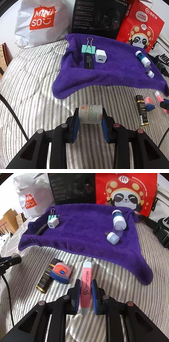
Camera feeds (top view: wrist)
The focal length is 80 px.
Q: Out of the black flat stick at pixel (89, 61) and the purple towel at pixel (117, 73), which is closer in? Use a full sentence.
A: Of the black flat stick at pixel (89, 61) and the purple towel at pixel (117, 73), nearest the camera position is the purple towel.
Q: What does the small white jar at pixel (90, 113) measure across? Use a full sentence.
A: To fit around the small white jar at pixel (90, 113), the fingers should spread 3.1 cm.
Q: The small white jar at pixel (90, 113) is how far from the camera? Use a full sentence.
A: Judging by eye, the small white jar at pixel (90, 113) is 9.9 cm from the camera.
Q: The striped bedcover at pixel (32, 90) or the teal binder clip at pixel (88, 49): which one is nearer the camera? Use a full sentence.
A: When the striped bedcover at pixel (32, 90) and the teal binder clip at pixel (88, 49) are compared by distance to the camera, the closer is the striped bedcover.
